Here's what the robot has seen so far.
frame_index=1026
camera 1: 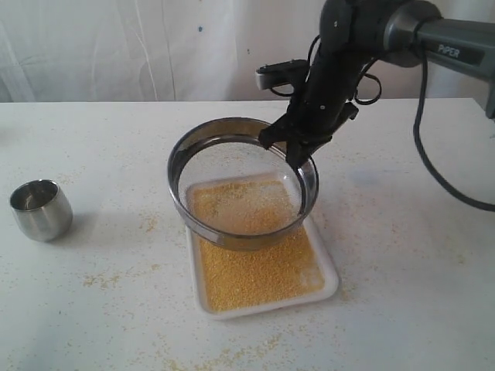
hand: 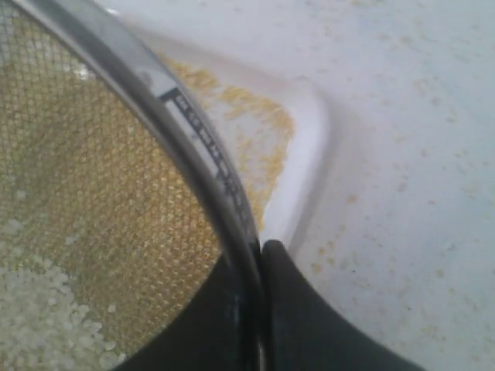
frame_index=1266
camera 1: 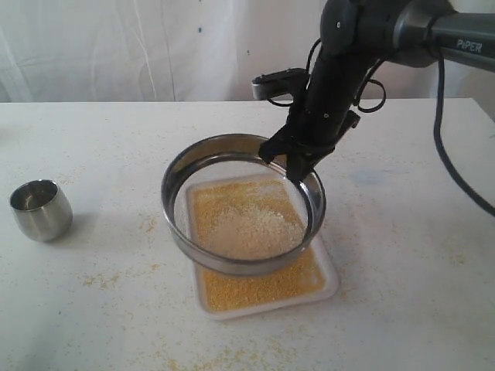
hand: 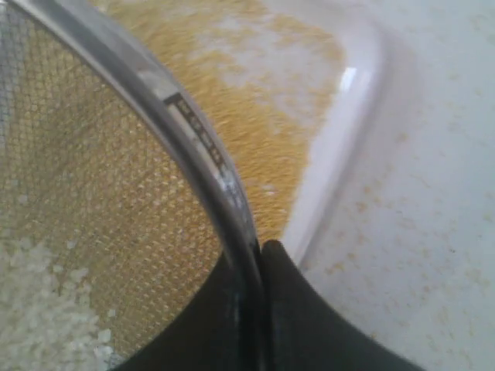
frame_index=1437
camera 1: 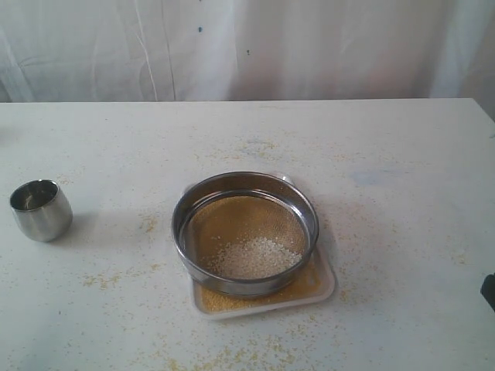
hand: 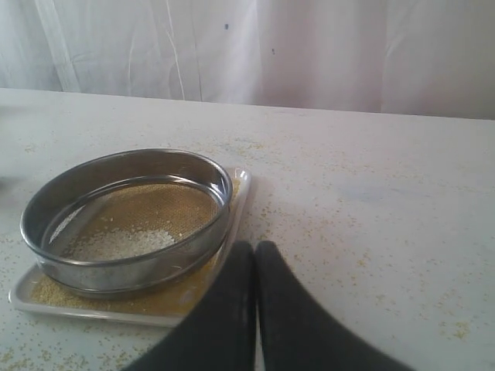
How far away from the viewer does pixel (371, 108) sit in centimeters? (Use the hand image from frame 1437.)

Pixel (371, 108) sits about 74.5cm away.

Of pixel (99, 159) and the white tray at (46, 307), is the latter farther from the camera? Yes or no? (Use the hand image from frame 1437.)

No

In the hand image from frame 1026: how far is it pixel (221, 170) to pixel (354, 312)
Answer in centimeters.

Around 15.5cm, point to point.

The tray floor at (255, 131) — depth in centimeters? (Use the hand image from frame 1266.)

Estimated at 18.5cm.

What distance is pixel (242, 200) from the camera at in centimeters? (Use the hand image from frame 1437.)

About 46.9cm.

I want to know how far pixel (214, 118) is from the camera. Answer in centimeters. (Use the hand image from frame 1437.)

Maybe 74.4cm.

